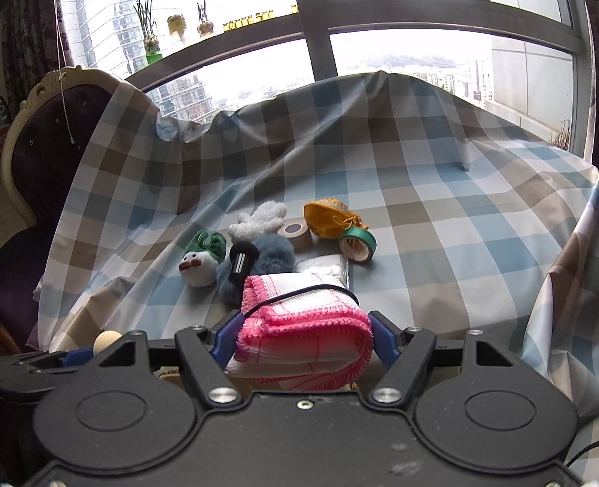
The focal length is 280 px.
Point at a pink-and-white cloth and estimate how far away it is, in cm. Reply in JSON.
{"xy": [310, 340], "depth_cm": 12.4}
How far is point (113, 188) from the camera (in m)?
0.564
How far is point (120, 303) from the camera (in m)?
0.360
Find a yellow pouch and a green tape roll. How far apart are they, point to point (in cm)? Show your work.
Yellow pouch: pixel (327, 217), depth ≈ 35.5 cm
Green tape roll: pixel (350, 247), depth ≈ 36.4 cm
Gap across the image ≈ 4.9 cm
Depth gap = 36.4 - 35.5 = 0.9 cm
Straight-line distance = √(gap across the image² + depth gap²) = √(4.9² + 0.9²) = 5.0 cm
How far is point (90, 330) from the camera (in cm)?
31.5
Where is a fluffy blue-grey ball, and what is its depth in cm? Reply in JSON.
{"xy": [277, 259], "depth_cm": 32.8}
